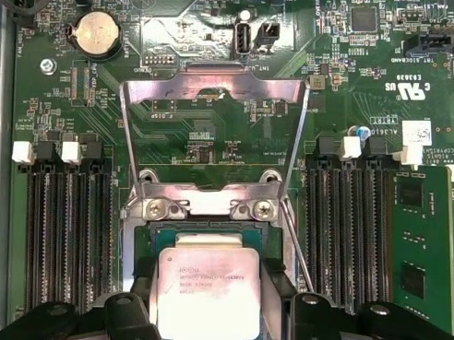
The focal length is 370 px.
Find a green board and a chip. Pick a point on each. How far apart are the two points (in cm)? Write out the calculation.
Green board: pixel (210, 140), depth: about 16.6 cm
Chip: pixel (364, 20), depth: about 16.8 cm
Gap across the image: about 9.0 cm
Depth gap = 16.8 - 16.6 = 0.2 cm
Distance = sqrt(gap across the image^2 + depth gap^2) = sqrt(9.0^2 + 0.2^2) = 9.0 cm
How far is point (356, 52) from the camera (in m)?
0.167
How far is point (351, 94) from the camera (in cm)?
16.6
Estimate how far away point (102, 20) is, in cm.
16.5
